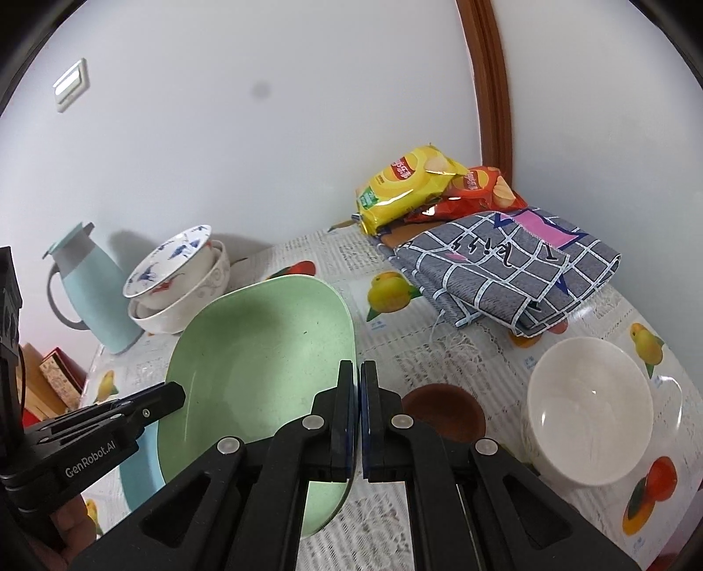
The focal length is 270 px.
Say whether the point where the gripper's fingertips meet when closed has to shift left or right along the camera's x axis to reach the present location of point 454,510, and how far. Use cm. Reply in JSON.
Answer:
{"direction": "right", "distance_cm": 2.0}

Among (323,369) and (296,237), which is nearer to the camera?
(323,369)

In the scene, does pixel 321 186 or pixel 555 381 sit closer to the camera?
pixel 555 381

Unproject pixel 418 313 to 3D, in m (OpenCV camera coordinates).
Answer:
(0.069, 0.015, 0.298)

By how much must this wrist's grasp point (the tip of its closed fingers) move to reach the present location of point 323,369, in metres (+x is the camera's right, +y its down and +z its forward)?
(-0.019, 0.001, 0.015)

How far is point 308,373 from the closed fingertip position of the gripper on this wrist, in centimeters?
3.4

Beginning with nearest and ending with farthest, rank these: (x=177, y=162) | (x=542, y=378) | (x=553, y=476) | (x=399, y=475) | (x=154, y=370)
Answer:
1. (x=399, y=475)
2. (x=553, y=476)
3. (x=542, y=378)
4. (x=154, y=370)
5. (x=177, y=162)

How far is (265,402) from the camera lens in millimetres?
148

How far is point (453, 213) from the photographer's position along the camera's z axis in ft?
1.299

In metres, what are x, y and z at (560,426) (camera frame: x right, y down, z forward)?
(0.175, 0.109, 0.165)

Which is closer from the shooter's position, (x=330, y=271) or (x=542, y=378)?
(x=542, y=378)

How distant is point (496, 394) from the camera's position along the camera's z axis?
0.208 m

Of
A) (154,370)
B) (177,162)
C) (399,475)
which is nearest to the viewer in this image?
(399,475)

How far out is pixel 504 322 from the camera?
0.661 ft

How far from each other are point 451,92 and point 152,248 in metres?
0.682

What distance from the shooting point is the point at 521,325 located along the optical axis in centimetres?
22.5

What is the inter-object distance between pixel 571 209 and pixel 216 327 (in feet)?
1.951

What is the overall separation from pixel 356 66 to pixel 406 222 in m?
0.308

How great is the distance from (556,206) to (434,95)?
33.5 cm

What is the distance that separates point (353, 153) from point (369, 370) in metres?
0.455

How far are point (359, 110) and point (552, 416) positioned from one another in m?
0.526

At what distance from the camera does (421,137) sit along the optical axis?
46.5 centimetres

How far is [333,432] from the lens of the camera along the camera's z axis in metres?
0.075

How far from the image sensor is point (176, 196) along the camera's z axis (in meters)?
0.382

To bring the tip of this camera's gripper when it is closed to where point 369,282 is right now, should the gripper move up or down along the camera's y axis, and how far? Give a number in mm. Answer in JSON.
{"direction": "up", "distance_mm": 59}

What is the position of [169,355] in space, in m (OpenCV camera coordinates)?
(-0.275, 0.082, 0.322)

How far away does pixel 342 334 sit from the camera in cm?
14.2
